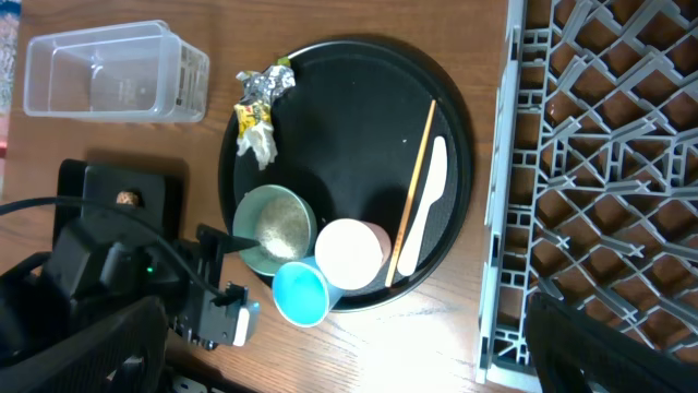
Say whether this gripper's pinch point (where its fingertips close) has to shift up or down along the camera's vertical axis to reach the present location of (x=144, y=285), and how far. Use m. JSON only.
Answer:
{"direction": "down", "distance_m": 0.050}

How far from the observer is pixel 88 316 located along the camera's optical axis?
29.2cm

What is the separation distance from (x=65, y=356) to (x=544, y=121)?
43.5 centimetres

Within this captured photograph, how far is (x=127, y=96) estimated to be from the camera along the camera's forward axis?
636 mm

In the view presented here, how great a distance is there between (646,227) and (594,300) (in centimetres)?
9.0

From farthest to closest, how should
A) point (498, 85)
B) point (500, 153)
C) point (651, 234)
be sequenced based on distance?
point (498, 85) > point (651, 234) > point (500, 153)

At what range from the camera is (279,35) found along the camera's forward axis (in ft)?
1.72

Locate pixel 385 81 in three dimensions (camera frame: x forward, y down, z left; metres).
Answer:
(0.460, -0.148, -0.052)

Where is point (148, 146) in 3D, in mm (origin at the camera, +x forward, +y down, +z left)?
(617, -85, 345)

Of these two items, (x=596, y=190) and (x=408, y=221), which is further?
(x=408, y=221)

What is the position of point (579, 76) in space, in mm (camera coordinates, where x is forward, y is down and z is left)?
(382, -129, -255)

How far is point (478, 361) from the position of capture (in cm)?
38.3

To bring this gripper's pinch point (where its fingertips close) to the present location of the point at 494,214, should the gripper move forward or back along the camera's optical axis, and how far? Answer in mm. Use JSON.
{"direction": "forward", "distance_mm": 245}

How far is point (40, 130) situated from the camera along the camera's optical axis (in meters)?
0.73

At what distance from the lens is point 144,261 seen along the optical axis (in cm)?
30.7

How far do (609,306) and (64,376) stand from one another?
1.454ft

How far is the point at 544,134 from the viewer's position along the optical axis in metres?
0.39

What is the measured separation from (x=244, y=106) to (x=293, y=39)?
12.1cm

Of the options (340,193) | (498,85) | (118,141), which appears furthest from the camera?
(118,141)

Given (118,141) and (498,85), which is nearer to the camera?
(498,85)

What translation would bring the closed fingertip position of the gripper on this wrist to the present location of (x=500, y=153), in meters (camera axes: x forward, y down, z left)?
(0.228, -0.073, -0.141)

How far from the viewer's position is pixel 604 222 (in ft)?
1.22

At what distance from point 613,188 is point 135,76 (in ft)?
2.40

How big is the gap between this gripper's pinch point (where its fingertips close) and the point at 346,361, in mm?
432

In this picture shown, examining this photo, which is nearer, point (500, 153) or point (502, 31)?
point (500, 153)

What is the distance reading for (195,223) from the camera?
1.893 feet

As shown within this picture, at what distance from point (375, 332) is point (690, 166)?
0.38 m
